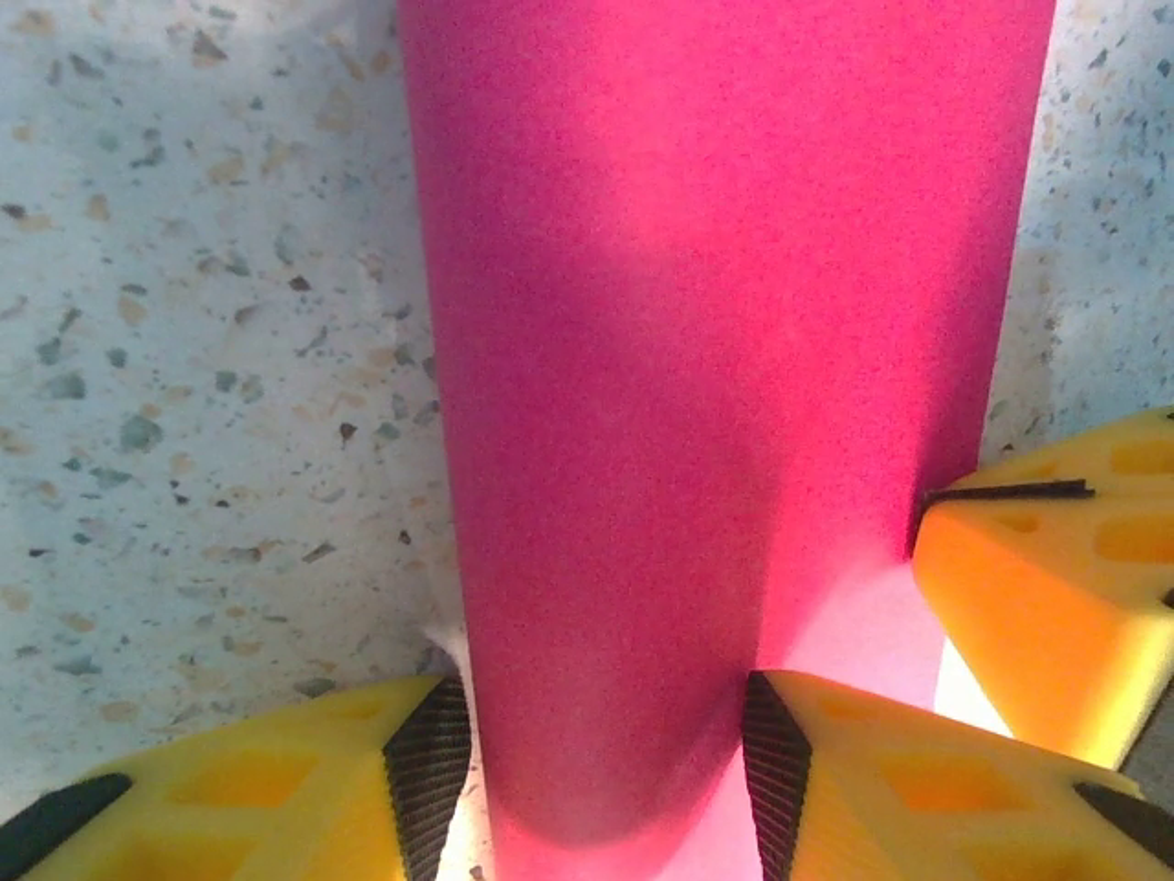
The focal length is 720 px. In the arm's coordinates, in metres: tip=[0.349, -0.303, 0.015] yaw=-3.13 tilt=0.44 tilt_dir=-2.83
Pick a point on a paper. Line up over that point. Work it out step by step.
Paper: pixel (716, 331)
Where the gripper would land: (596, 702)
Gap right in the picture ≈ 0.015 m
Gap up in the picture ≈ 0.048 m
Picture right, in the arm's axes = (cos(yaw), sin(yaw)) = (cos(-3.13), sin(-3.13)) = (-1.000, -0.012)
Picture up, in the arm's axes = (-sin(yaw), cos(yaw)) = (0.012, -1.000)
Move = gap right × picture right + gap up × picture up = 0.015 × (-1.000, -0.012) + 0.048 × (0.012, -1.000) = (-0.014, -0.048) m
New position = tip + move = (0.349, -0.303) + (-0.014, -0.048) = (0.335, -0.351) m
Distance to move = √((-0.014)² + (-0.048)²) = 0.050 m
Already lined up (within 0.02 m)? 0.050 ≥ 0.02, so no
